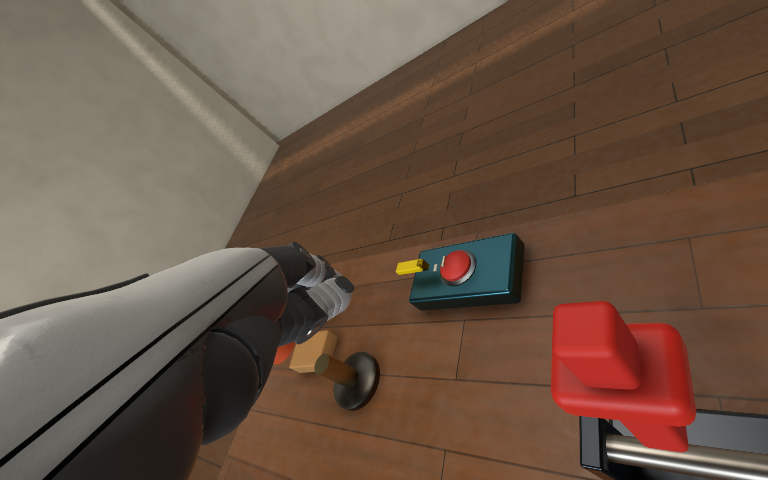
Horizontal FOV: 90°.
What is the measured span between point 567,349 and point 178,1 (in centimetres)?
537.4

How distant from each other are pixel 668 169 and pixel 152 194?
14.973 feet

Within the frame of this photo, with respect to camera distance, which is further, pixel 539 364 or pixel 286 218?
pixel 286 218

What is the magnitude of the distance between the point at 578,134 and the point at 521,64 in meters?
0.986

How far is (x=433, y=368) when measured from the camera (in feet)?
2.964

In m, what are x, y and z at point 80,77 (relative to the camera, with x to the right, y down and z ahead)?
(-3.088, -1.653, 3.935)

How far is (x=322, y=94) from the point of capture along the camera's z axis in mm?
4838

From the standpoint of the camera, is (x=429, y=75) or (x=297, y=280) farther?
(x=429, y=75)

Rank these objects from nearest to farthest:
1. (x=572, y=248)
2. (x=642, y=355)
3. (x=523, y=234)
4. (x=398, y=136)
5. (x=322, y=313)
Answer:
(x=322, y=313) < (x=642, y=355) < (x=572, y=248) < (x=523, y=234) < (x=398, y=136)

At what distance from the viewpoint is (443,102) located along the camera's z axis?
3.192m

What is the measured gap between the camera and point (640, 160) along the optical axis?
173.8 centimetres

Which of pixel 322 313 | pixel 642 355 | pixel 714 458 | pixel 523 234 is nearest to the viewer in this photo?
pixel 322 313

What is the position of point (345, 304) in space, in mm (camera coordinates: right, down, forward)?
(-17, 29, 174)

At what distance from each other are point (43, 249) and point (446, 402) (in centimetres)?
416.1

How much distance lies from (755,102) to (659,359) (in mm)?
1960

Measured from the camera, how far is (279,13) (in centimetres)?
406.9

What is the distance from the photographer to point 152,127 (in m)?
4.368

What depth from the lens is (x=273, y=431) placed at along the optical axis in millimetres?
1145

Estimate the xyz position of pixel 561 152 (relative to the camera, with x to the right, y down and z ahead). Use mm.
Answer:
(948, -467, 2066)

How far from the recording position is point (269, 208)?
14.728ft

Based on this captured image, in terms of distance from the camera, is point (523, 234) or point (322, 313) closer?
point (322, 313)

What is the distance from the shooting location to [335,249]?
3031 mm

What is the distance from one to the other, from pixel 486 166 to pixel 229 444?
2456 mm
